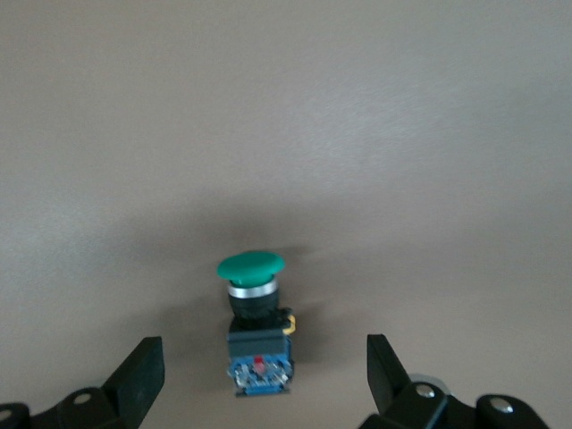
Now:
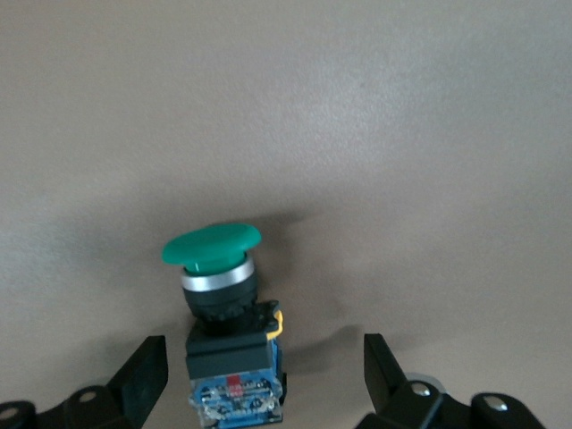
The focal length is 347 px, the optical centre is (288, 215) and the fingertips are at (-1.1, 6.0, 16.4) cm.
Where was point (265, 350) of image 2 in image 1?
[281, 341]
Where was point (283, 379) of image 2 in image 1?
[292, 363]
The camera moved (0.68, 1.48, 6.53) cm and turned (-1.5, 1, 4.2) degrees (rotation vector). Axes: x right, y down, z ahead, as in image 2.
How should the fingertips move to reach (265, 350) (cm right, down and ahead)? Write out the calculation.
Same point in image 1: (281, 341)
Lens distortion: small
Without the rotation = (281, 341) rotated by (1.5, -1, -4.2) degrees = (284, 331)
Disparity in x = 284 − 265 = 19 px
Pixels from centre = 284 − 288 = -4 px
Depth = (focal length × move right − pixels from centre × move ahead) / disparity = (347 × 0.68 − (-4) × 6.53) / 19 = (235.96 − (-26.12)) / 19 = 262.08 / 19 = 13.8 cm
Right of the camera = (x − centre x) × depth / focal length = (265 − 288) × 13.8 / 347 = -0.9 cm
Down from the camera = (y − centre y) × depth / focal length = (350 − 215) × 13.8 / 347 = 5.4 cm
Offset = (right, down, depth) − fingertips = (-0.9, 5.4, 13.8) − (-1.1, 6.0, 16.4) = (0.2, -0.6, -2.6) cm
Is that point where the fingertips would close? yes
